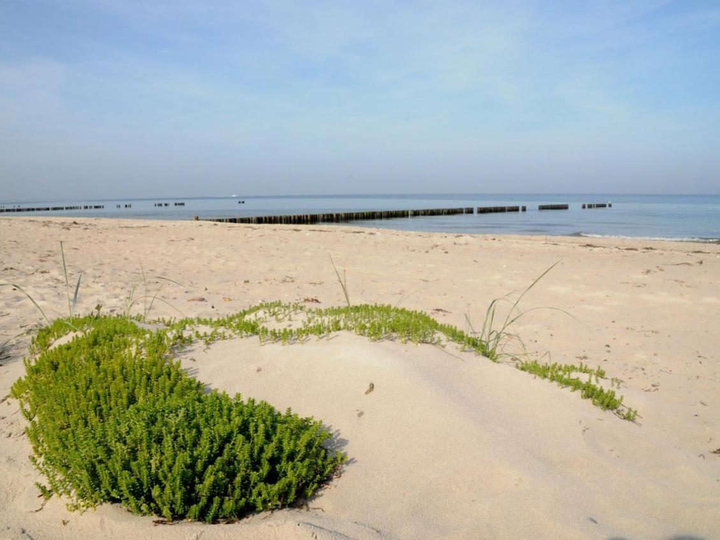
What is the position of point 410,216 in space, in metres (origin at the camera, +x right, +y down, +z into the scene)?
(5.39, -5.77, 51.73)

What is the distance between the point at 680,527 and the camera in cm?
291

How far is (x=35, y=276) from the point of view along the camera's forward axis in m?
9.38

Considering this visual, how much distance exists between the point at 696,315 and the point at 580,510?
716 centimetres

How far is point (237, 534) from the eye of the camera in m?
2.54

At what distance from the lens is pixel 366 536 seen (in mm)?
2599

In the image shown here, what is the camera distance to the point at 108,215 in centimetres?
5300

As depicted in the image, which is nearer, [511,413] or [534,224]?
[511,413]

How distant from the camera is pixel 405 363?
4442 millimetres

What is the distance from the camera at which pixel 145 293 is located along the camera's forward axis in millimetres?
8788

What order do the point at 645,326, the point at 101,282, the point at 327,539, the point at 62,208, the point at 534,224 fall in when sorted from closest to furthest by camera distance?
the point at 327,539 < the point at 645,326 < the point at 101,282 < the point at 534,224 < the point at 62,208

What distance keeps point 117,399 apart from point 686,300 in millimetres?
10070

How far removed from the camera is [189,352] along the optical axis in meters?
4.70

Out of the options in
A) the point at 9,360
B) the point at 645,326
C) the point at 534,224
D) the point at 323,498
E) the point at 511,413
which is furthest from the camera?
the point at 534,224

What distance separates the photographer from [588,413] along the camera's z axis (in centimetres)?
436

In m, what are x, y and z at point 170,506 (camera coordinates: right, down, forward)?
(-1.05, 1.31, 2.64)

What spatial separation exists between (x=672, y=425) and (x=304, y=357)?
3501 millimetres

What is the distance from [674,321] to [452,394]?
593cm

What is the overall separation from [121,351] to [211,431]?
1.92 m

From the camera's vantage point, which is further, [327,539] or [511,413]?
[511,413]

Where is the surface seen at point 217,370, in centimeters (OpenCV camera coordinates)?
(-130, 91, 433)

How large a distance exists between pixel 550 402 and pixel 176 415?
3241 millimetres

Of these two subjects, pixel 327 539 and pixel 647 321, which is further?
pixel 647 321
